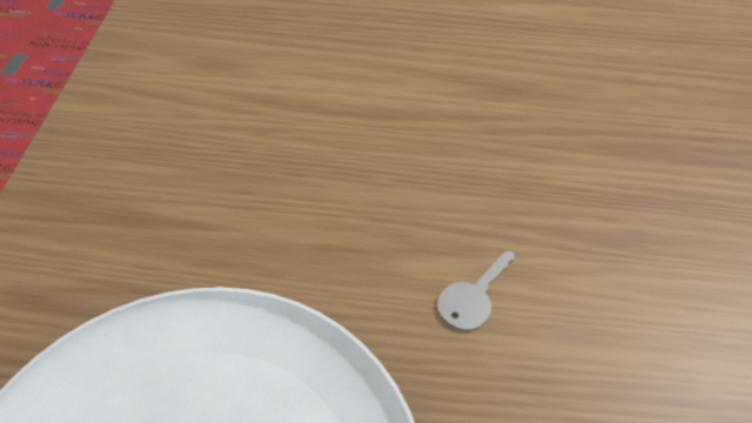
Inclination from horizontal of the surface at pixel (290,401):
0°
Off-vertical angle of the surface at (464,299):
90°
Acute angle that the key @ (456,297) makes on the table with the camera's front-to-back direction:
48°
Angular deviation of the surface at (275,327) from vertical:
69°
